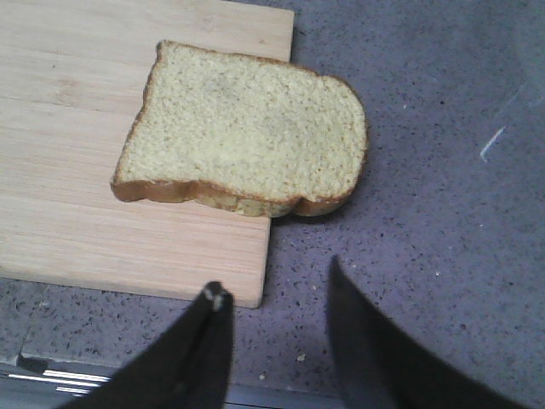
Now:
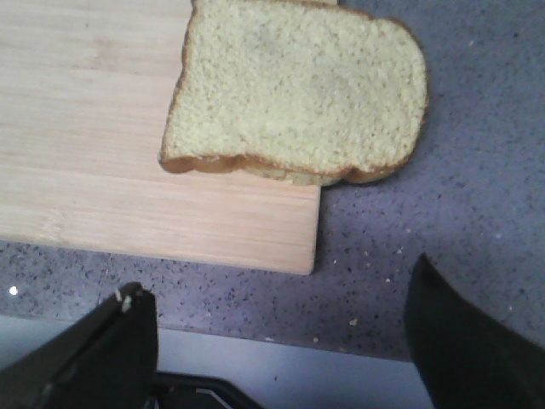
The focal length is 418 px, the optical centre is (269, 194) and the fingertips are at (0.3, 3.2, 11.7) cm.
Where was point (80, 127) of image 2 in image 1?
[33, 155]
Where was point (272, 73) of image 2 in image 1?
[227, 113]
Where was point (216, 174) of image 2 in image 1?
[168, 203]
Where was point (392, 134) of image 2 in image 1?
[337, 170]
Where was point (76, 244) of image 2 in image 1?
[10, 269]
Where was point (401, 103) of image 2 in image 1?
[344, 145]
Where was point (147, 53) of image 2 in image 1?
[110, 93]
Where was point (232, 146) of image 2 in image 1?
[186, 173]
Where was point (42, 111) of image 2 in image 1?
out of view
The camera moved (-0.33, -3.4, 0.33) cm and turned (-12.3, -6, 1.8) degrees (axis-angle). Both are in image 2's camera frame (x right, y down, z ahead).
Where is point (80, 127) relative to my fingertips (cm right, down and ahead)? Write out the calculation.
Match in image 1: (33, 155)
Lens distortion: small
Corrected for the turn = (33, 155) rotated by (12.3, 6, -1.8) degrees = (77, 73)
Parallax in y = 73 - 127 = -54 px
Pixels from centre = 73 - 194 = -121 px
Depth = (focal length · move down - pixels from centre · move ahead) / parallax = (418 · (-3.4) - (-121) · 0.33) / (-54) = (-1421.2 - (-39.93)) / (-54) = -1381.27 / (-54) = 25.6 cm
Right of the camera = (x - centre x) · depth / focal length = (80 - 269) · 25.6 / 418 = -11.6 cm
Down from the camera = (y - centre y) · depth / focal length = (127 - 194) · 25.6 / 418 = -4.1 cm
Offset = (right, down, depth) - fingertips = (-11.6, -4.1, 25.6) - (0.3, 3.2, 11.7) = (-11.9, -7.3, 13.9) cm
Between the fingers? no
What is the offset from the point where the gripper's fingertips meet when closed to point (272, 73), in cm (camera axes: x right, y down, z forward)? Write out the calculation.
Match in image 1: (227, 113)
Lens distortion: small
Corrected for the turn = (227, 113) rotated by (12.3, 6, -1.8) degrees = (266, 16)
Parallax in y = 16 - 73 = -57 px
Pixels from centre = 16 - 194 = -178 px
Depth = (focal length · move down - pixels from centre · move ahead) / parallax = (418 · (-3.4) - (-178) · 0.33) / (-57) = (-1421.2 - (-58.74)) / (-57) = -1362.46 / (-57) = 23.9 cm
Right of the camera = (x - centre x) · depth / focal length = (272 - 269) · 23.9 / 418 = 0.2 cm
Down from the camera = (y - centre y) · depth / focal length = (73 - 194) · 23.9 / 418 = -6.9 cm
Offset = (right, down, depth) - fingertips = (0.2, -6.9, 23.9) - (0.3, 3.2, 11.7) = (-0.1, -10.1, 12.2) cm
Between the fingers? no
